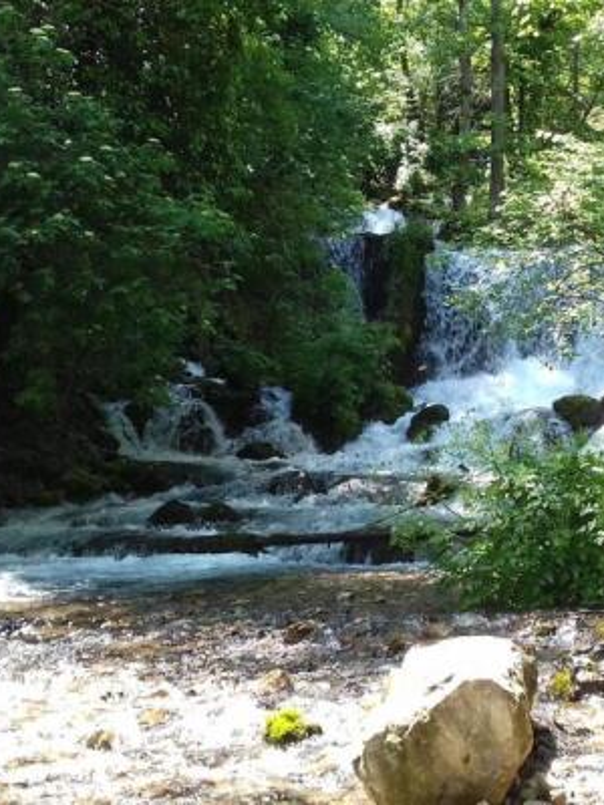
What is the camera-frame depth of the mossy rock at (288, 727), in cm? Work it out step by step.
Edges: (263, 739), (319, 725)
Physical size parallel to the image plane ≈ 24.8 cm
Size in the image = sqrt((319 - 263)^2 + (739 - 725)^2) = 58 px
Focal length ≈ 1050 px
Depth = focal length * physical size / size in the image = 1050 * 24.8 / 58 = 449.0 cm
